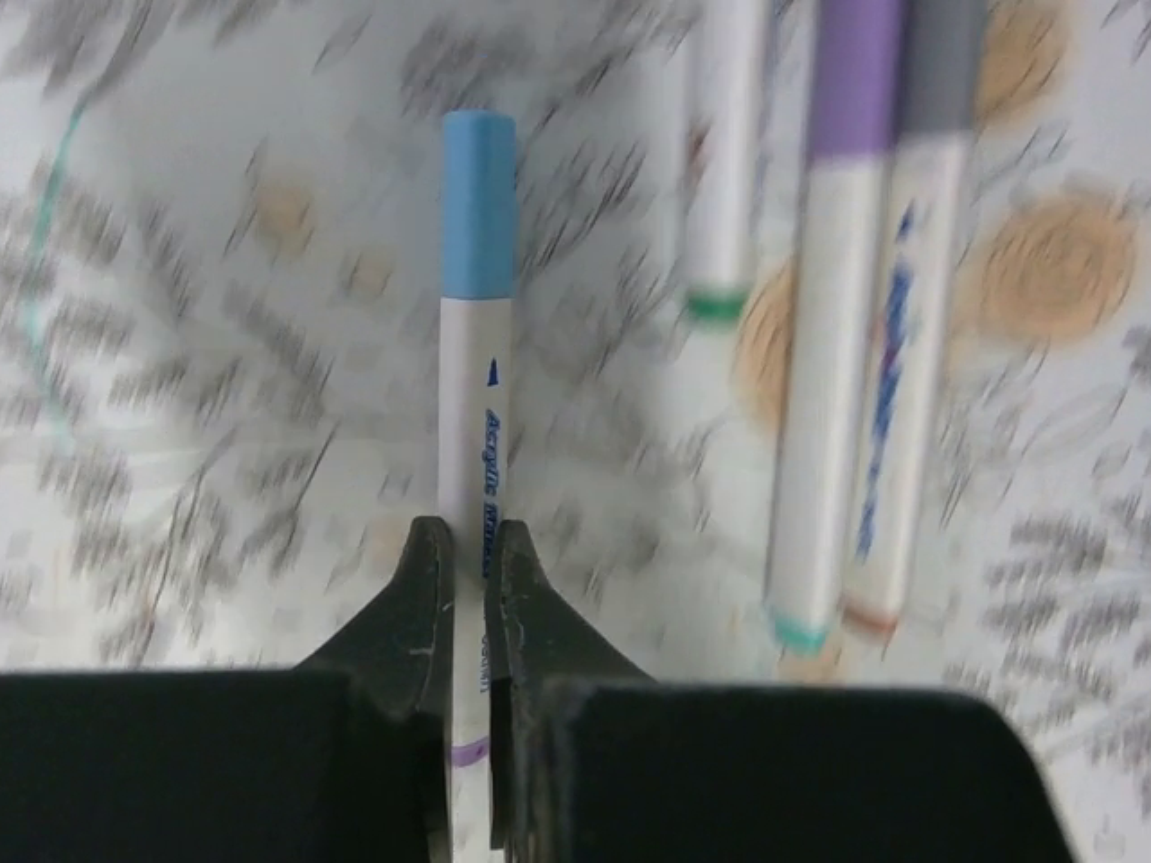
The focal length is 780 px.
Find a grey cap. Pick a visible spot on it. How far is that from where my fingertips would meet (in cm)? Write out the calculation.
Where the fingertips would meet: at (476, 536), depth ≈ 14.9 cm
Grey cap: at (925, 49), depth ≈ 12.3 cm
Ahead = object depth - fingertip depth = 12.3 - 14.9 = -2.6 cm
Right of the fingertips ≈ 7.2 cm
Down from the fingertips ≈ -8.1 cm
Straight-line distance = √(ahead² + right² + down²) = √((-2.6)² + 7.2² + (-8.1)²) = 11.1 cm
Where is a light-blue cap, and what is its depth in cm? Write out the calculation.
Pixel: (475, 130)
Edge pixels: (480, 110), (480, 299)
Span in the image = 299 - 110 = 189 px
Physical span ≈ 3.0 cm
Distance = focal length · physical span / span in the image = 780 · 3.0 / 189 = 12.4 cm
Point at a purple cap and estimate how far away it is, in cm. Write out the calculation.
Pixel: (851, 126)
Edge pixels: (812, 75), (897, 82)
Span in the image = √((897 - 812)² + (82 - 75)²) = 85 px
Physical span ≈ 1.3 cm
Distance = focal length · physical span / span in the image = 780 · 1.3 / 85 = 11.9 cm
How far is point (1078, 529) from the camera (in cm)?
15.5
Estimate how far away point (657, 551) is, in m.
0.159
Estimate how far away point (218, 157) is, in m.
0.139
